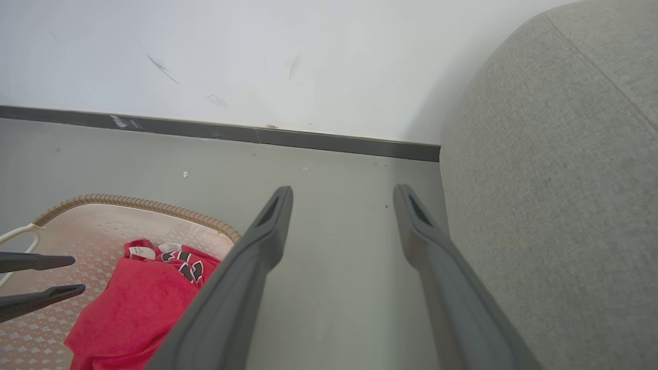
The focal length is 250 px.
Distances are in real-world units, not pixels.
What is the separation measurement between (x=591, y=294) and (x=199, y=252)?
418 millimetres

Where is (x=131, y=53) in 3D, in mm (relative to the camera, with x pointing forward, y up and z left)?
(456, 235, 362)

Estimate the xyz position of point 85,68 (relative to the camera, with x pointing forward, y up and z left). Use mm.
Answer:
(499, 232, 497)

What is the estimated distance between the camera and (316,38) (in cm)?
38.4

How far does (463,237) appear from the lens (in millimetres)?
277

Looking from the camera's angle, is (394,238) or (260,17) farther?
(394,238)

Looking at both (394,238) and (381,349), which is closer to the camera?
(381,349)

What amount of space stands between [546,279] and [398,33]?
0.34 metres

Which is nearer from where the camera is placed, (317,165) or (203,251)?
(203,251)

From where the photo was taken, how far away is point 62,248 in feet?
1.04

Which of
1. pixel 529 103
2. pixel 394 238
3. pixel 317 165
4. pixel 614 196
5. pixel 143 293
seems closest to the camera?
pixel 614 196

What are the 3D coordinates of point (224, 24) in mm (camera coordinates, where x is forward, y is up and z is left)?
(388, 242, 160)

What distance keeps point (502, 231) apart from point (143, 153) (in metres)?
0.69

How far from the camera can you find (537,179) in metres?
0.18

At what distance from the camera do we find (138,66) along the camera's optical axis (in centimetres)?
47.8

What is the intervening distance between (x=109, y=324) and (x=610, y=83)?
482 mm

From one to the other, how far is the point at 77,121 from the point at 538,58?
3.067 feet

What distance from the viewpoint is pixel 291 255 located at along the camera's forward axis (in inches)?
17.17

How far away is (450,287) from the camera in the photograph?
65 millimetres

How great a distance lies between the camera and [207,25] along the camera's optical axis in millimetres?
394

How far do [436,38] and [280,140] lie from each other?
0.36 meters

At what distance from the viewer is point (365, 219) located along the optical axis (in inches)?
18.79

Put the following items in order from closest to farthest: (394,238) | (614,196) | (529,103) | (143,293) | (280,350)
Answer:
(614,196)
(529,103)
(143,293)
(280,350)
(394,238)
